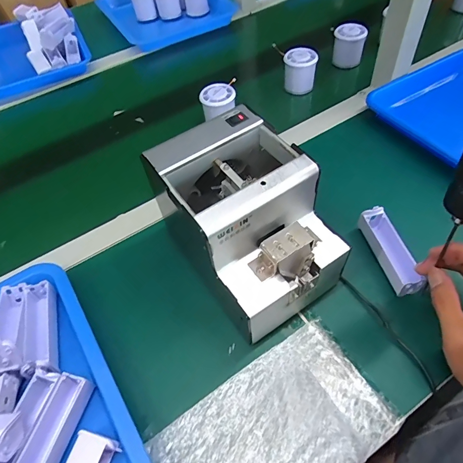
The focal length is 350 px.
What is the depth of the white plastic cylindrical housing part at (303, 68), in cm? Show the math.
Opposite edges: (300, 47), (300, 95)
Physical span ≈ 8.6 cm
Apparent span = 95 - 47 = 48 px
Depth = focal length × physical span / apparent span = 350 × 8.6 / 48 = 62.7 cm
